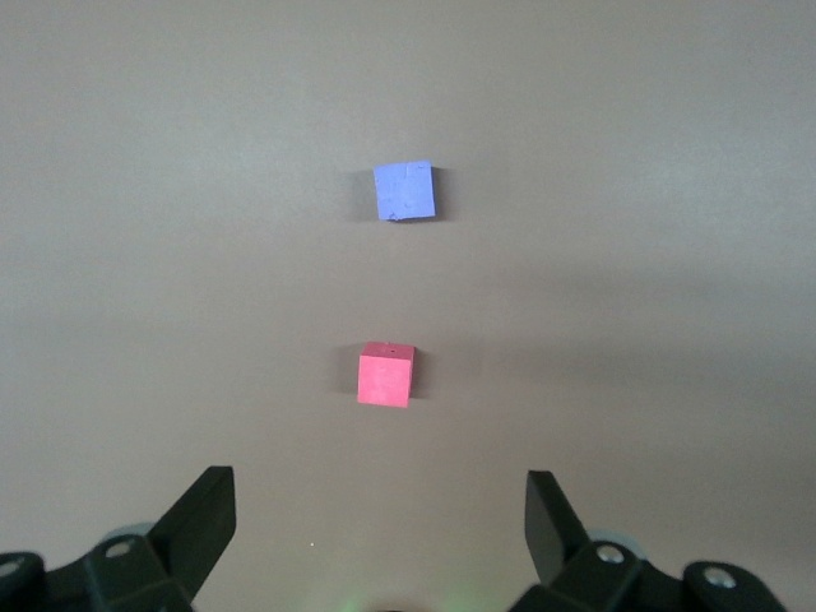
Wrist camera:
the block at pixel (386, 364), width
About 62 mm across.
